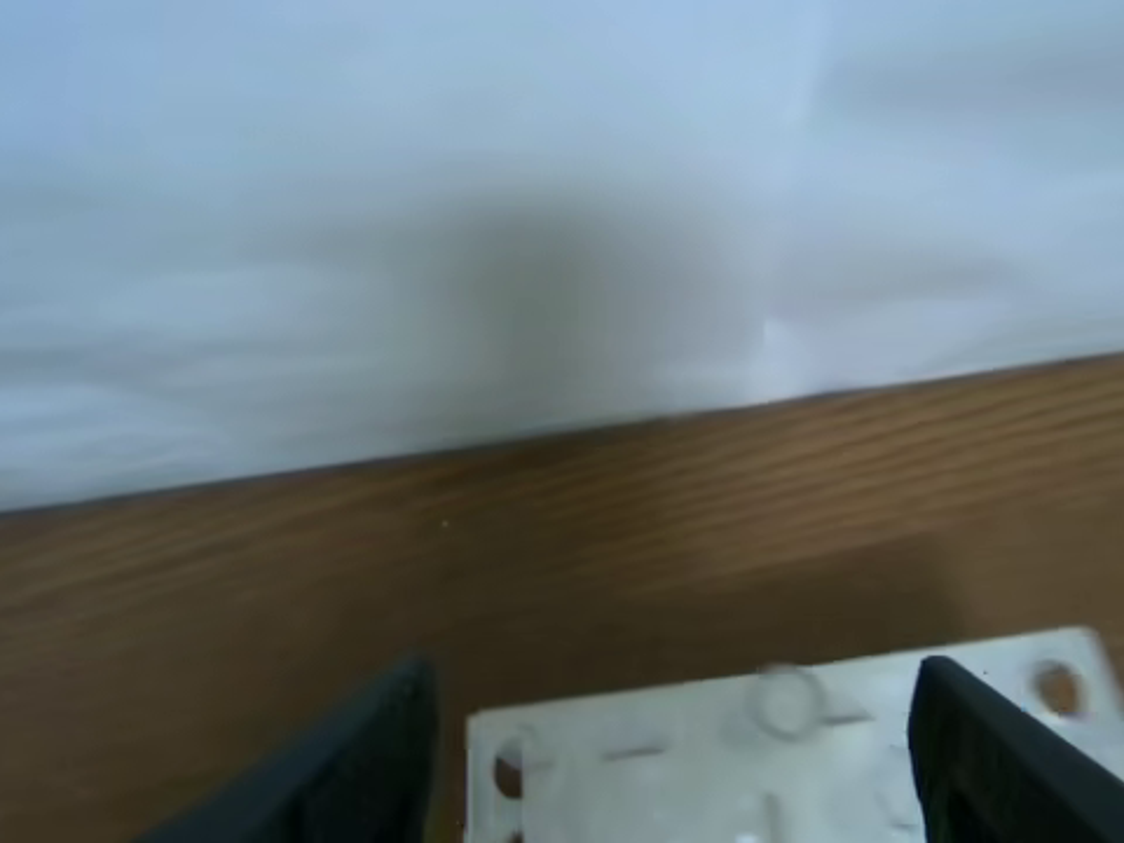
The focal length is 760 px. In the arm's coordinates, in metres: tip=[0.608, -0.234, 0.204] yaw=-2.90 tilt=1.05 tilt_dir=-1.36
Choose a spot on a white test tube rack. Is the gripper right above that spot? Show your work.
White test tube rack: at (635, 755)
Where the gripper would land: (670, 814)
Offset right in the image ~ -0.009 m
Offset up in the image ~ 0.013 m
Image right, in the arm's axes = (cos(yaw), sin(yaw)) = (cos(-2.90), sin(-2.90)) = (-0.971, -0.239)
Image up, in the arm's axes = (-sin(yaw), cos(yaw)) = (0.239, -0.971)
Move = offset right * image right + offset up * image up = -0.009 * (-0.971, -0.239) + 0.013 * (0.239, -0.971) = (0.012, -0.010) m
Target = tip + move = (0.608, -0.234) + (0.012, -0.010) = (0.620, -0.244) m
Length of the move = sqrt(0.012**2 + (-0.010)**2) = 0.016 m
Lined up (within 0.02 m)? 0.016 < 0.02, so yes
